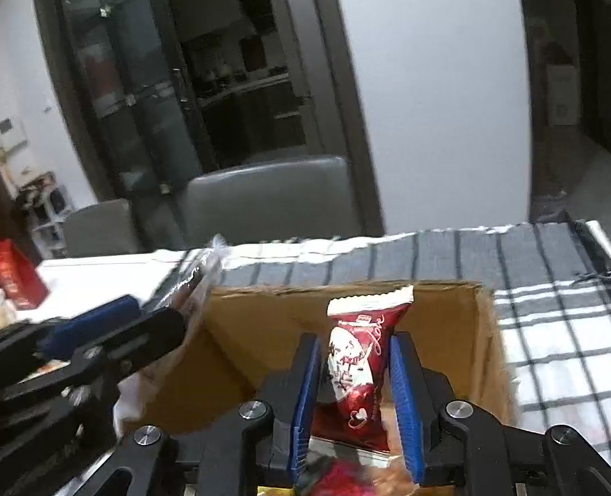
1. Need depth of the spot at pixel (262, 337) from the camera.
approx. 28.7 cm
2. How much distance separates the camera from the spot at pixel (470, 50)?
approx. 93.3 cm
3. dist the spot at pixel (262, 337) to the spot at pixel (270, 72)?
approx. 357.7 cm
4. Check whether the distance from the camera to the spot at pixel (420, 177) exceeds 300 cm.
nope
